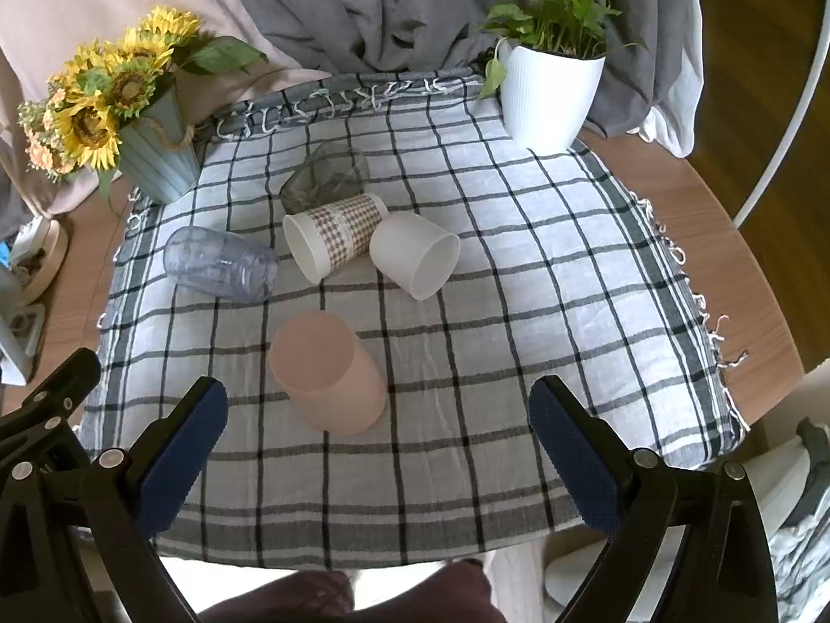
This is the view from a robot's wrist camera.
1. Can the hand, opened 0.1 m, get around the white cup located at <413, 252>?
yes
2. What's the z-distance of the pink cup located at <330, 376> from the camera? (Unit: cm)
21.6 cm
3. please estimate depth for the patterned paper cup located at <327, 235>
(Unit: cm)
33.5 cm
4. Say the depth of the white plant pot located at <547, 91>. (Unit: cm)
37.0 cm
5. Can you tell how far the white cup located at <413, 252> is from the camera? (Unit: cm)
31.1 cm
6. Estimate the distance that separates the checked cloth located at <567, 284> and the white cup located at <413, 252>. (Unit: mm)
169 mm
